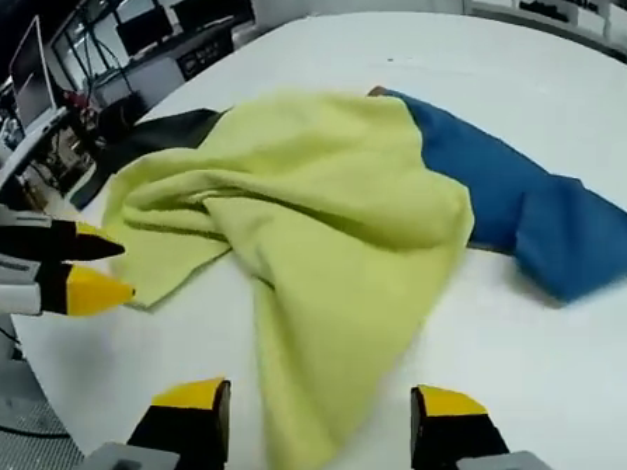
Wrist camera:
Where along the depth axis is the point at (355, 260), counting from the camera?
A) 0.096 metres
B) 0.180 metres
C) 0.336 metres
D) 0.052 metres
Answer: B) 0.180 metres
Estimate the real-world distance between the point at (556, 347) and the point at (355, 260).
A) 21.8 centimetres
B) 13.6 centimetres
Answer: B) 13.6 centimetres
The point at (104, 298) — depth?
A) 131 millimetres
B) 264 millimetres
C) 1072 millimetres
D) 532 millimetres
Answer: A) 131 millimetres
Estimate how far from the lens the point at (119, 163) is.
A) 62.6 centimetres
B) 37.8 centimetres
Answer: B) 37.8 centimetres
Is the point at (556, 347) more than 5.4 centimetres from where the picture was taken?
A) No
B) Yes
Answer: B) Yes
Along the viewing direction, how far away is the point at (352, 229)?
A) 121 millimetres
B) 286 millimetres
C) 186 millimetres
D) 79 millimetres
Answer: C) 186 millimetres
